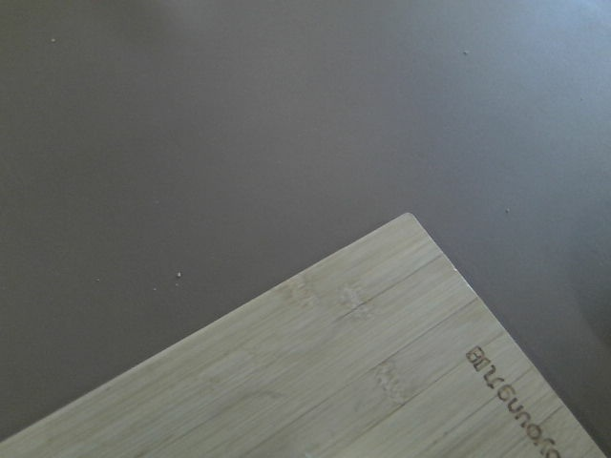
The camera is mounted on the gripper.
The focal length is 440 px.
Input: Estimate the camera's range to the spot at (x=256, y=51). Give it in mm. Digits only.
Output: 338
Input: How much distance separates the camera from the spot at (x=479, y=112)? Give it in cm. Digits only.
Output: 33.0
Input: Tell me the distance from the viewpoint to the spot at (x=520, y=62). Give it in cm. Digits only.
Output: 35.5
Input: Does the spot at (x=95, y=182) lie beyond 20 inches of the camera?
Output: no
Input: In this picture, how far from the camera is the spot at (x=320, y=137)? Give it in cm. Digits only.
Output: 30.8
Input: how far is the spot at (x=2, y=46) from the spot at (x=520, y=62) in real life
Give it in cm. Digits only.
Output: 39.4
